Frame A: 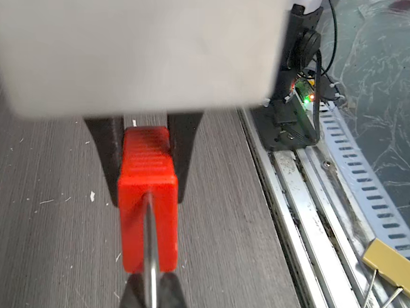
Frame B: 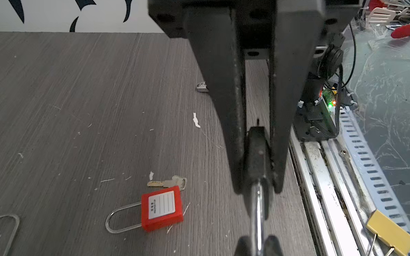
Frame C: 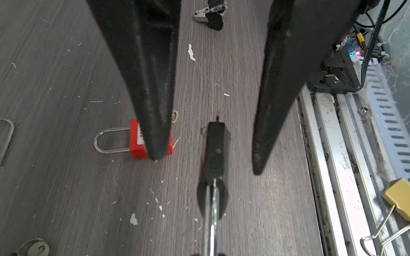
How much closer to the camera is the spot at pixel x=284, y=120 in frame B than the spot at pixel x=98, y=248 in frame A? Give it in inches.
9.9
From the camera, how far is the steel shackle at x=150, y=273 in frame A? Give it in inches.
3.4
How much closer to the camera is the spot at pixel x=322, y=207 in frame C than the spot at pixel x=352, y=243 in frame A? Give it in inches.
5.4
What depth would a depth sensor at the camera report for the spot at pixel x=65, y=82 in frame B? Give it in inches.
19.8
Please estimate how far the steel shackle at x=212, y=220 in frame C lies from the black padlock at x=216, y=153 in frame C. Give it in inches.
0.9
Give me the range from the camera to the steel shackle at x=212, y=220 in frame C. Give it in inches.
3.1
